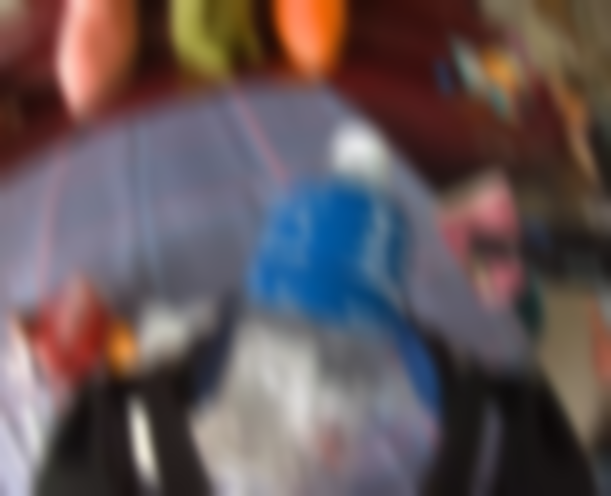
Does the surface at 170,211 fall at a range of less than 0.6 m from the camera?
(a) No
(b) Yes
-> (b)
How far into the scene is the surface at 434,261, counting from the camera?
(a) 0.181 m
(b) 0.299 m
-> (b)
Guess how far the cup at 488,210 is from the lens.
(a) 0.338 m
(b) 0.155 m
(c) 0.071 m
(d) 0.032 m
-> (b)
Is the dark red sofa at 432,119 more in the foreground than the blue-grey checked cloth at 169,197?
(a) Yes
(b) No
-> (b)
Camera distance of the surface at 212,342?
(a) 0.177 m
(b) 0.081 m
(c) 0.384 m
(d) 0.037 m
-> (b)
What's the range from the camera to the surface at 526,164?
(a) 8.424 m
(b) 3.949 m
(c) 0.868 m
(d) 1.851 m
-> (c)
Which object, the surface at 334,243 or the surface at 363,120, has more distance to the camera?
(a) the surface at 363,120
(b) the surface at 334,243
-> (a)
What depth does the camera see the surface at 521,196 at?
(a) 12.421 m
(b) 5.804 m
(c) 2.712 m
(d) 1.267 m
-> (d)
